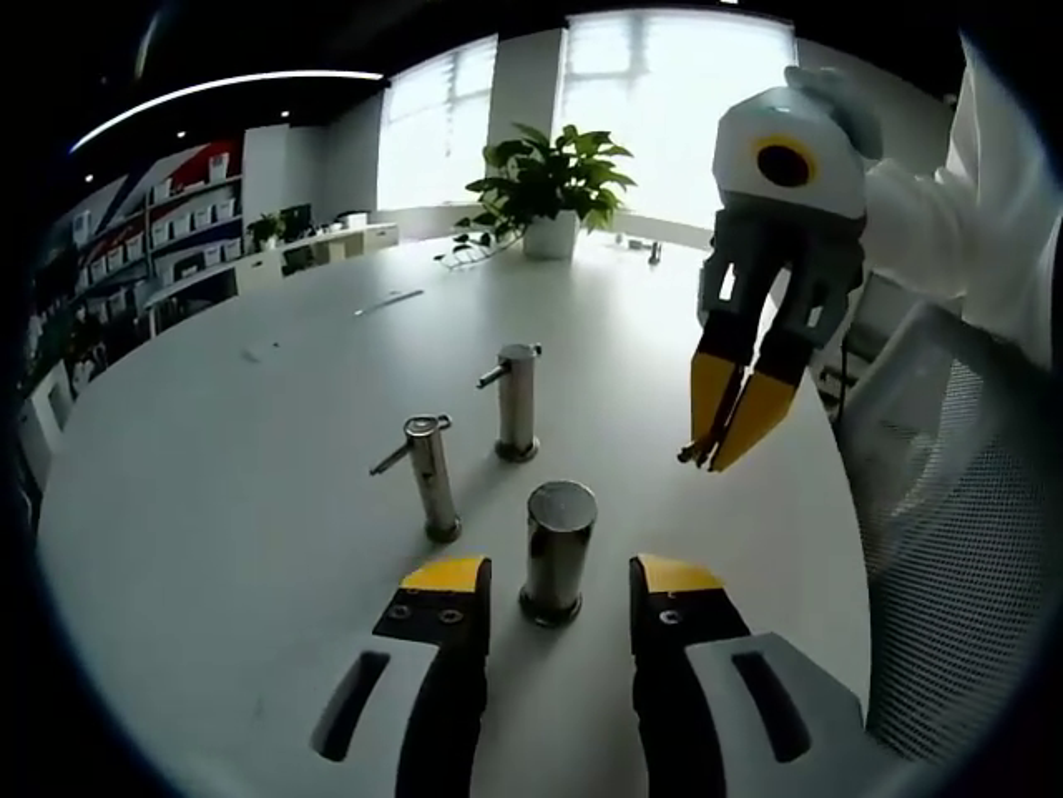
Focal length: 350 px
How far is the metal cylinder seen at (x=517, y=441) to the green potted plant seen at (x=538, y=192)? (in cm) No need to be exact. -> 71 centimeters
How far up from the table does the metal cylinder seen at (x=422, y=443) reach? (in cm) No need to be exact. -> 6 centimeters
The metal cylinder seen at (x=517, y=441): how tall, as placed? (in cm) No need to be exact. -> 7 centimeters
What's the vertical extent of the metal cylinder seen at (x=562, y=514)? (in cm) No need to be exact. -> 7 centimeters
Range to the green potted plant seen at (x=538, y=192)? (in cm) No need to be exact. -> 69 centimeters
